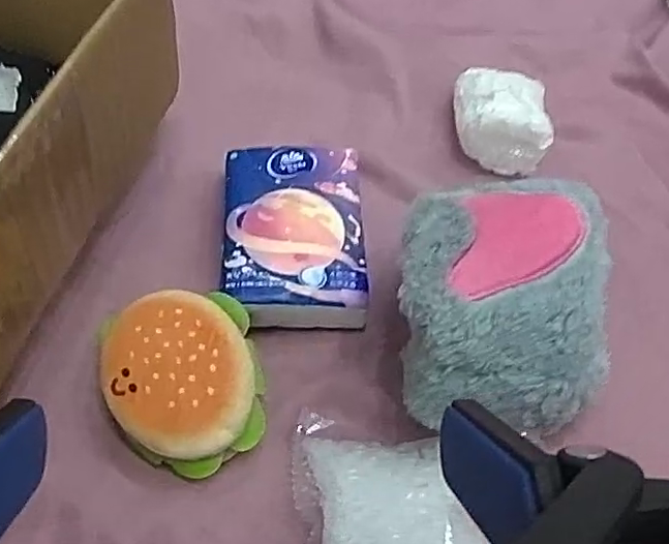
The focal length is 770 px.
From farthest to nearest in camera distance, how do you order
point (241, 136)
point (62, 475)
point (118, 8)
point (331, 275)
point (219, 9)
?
1. point (219, 9)
2. point (241, 136)
3. point (331, 275)
4. point (62, 475)
5. point (118, 8)

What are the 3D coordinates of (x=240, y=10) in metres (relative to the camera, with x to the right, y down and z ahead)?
(-0.042, -0.120, 0.340)

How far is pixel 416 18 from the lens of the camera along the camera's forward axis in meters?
0.366

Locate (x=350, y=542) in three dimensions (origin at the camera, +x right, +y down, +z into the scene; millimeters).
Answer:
(6, 82, 223)

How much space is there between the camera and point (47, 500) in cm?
23.0

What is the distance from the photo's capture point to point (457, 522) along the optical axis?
232 millimetres

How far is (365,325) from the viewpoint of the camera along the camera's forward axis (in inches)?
10.95

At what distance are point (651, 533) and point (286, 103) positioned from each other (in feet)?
0.854

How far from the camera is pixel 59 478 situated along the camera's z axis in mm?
235

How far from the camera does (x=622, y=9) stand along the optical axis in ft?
1.357

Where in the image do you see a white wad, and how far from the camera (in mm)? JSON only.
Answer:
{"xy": [503, 118], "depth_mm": 306}

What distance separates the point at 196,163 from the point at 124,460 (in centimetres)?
12.1

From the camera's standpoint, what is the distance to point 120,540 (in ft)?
0.749

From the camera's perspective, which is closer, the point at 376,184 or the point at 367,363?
the point at 367,363

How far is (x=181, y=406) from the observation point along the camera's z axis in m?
0.231

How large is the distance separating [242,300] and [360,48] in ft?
0.462

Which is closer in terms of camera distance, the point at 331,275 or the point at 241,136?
the point at 331,275

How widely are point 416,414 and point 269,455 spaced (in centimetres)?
5.2

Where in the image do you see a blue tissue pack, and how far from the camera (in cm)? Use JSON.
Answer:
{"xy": [298, 237], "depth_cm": 26.9}

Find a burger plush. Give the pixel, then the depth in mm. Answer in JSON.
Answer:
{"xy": [180, 383], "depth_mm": 234}

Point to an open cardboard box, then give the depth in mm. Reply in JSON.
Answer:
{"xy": [88, 118], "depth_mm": 217}

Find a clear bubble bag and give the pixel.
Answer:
(385,523)
